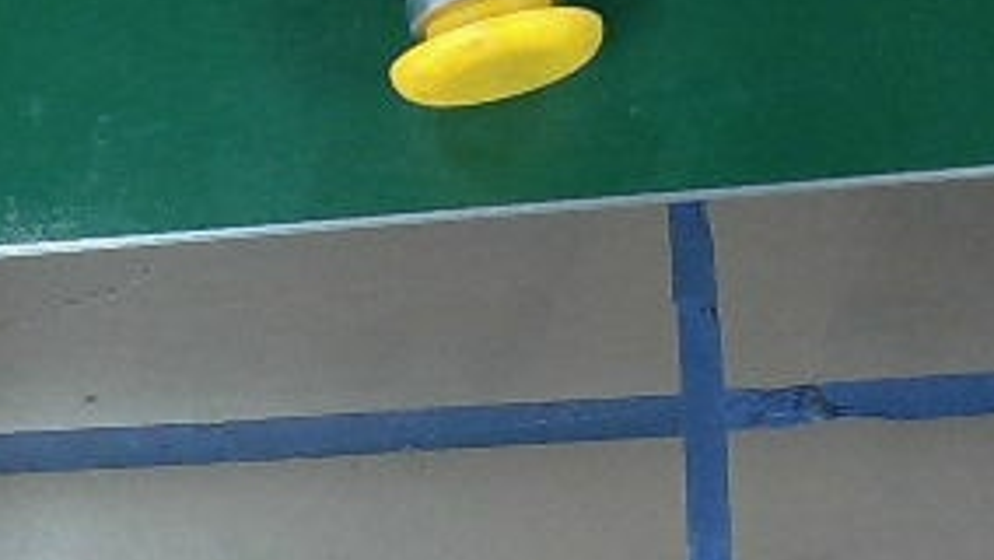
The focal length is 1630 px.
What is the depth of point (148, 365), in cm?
39.0
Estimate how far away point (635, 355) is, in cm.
38.0
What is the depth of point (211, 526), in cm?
39.4
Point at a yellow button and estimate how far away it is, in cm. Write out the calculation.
Position in the image: (481, 54)
Opposite edges: (390, 78), (598, 16)
Size in pixels = sqrt((598 - 390)^2 + (78 - 16)^2) = 217 px
True size ≈ 3.8 cm
Depth = focal length * true size / size in pixels = 1630 * 3.8 / 217 = 28.5 cm
